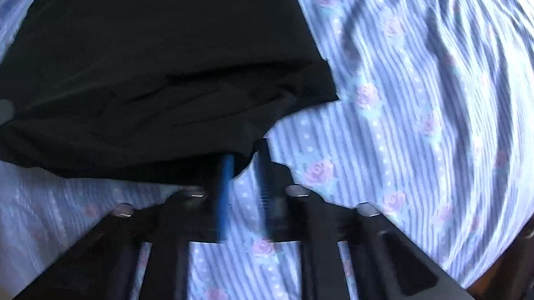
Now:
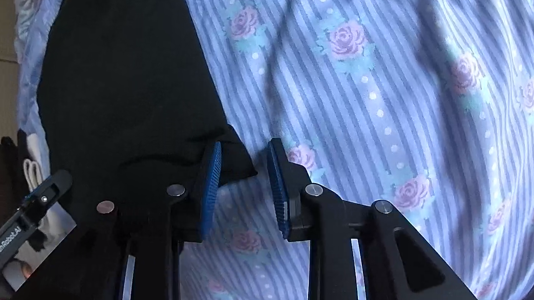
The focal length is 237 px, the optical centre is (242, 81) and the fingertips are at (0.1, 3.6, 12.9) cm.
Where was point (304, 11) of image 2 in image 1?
[371, 3]
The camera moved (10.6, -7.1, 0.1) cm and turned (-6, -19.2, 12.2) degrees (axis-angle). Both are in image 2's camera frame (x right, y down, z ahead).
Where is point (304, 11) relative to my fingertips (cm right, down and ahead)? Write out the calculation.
Same point in image 1: (371, 3)
Lens distortion: too large to triangulate
Estimated depth ≈ 12.0 cm
Right of the camera ≈ 3.3 cm
Down from the camera ≈ -3.7 cm
Offset = (right, down, depth) - fingertips = (3.3, -3.7, 12.0) - (0.1, 3.6, 12.9) = (3.2, -7.3, -0.9) cm
Between the fingers? no
